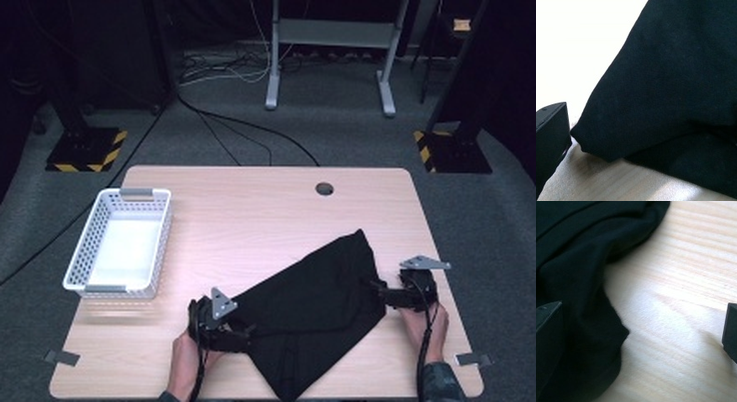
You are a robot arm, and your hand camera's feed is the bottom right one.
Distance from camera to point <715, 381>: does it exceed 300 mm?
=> Nope
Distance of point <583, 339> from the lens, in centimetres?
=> 8.9 cm
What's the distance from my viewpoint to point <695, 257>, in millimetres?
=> 137 mm
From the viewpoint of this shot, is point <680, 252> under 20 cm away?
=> Yep
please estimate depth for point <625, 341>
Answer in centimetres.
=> 10.6 cm
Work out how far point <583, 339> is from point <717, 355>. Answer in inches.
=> 2.7 in
